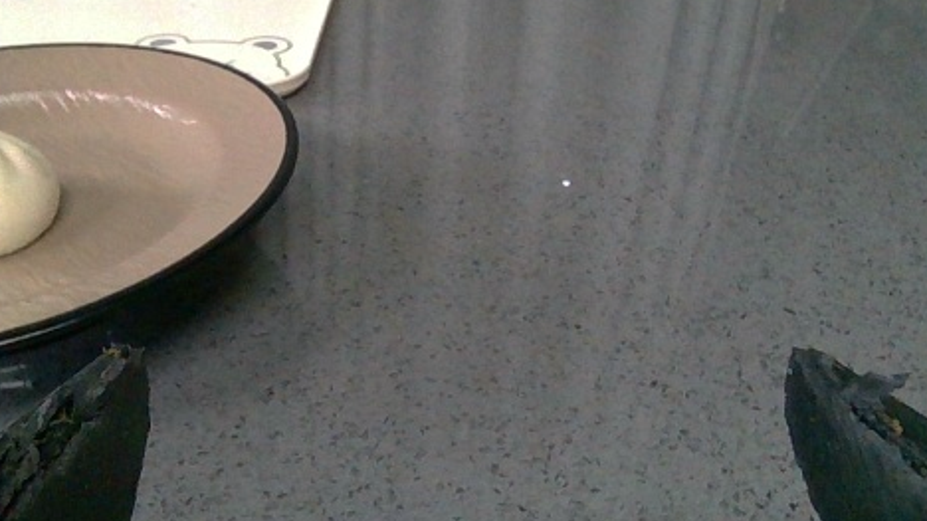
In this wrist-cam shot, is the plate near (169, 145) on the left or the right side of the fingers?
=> left
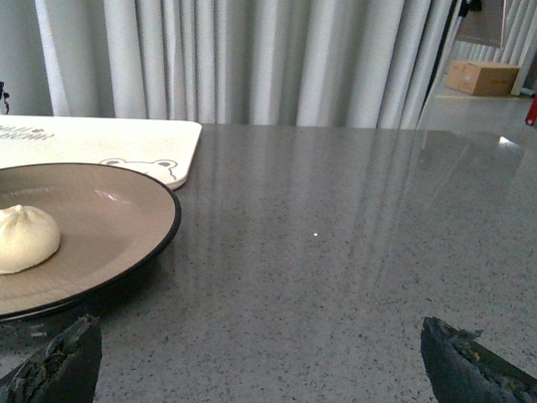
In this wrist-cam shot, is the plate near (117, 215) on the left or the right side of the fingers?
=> left
